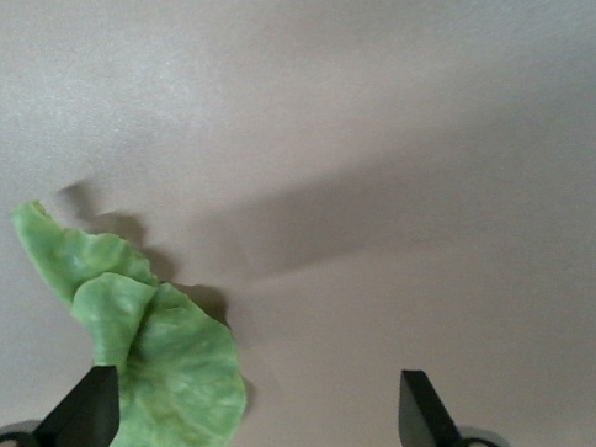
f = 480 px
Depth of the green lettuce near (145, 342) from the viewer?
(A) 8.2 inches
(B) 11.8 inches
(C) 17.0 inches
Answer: A
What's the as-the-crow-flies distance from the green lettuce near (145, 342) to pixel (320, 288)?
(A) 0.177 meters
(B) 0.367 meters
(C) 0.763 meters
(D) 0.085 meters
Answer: D
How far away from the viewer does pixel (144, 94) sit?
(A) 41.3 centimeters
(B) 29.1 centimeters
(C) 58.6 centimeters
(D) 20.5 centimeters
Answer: D
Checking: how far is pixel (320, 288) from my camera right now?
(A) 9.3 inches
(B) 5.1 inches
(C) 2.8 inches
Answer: A
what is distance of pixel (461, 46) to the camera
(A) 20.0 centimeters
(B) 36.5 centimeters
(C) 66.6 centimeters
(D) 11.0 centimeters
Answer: A
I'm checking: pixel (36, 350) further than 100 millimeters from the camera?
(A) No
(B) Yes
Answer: B
